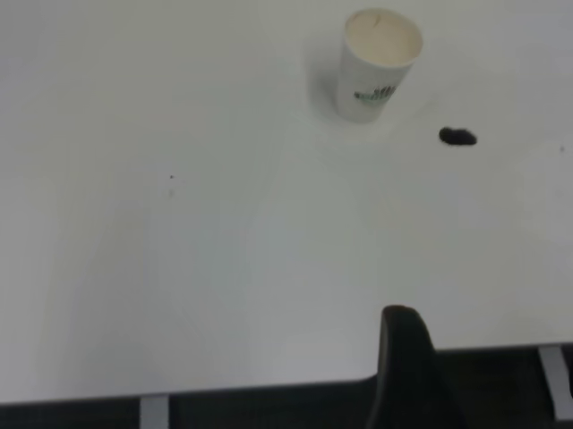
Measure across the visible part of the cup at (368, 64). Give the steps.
Actual size: about 7.3 cm
Opposite edges: (341, 61), (408, 70)
Apparent size = sqrt((408 - 341)^2 + (70 - 61)^2) = 68 px
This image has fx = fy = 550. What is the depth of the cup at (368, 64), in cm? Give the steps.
Distance = focal length * actual size / apparent size = 550 * 7.3 / 68 = 59.0 cm
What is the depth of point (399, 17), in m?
0.579
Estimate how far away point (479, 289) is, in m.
0.584
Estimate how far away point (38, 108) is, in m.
0.620
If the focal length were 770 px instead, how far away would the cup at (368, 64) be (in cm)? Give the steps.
Distance = focal length * actual size / apparent size = 770 * 7.3 / 68 = 82.7 cm
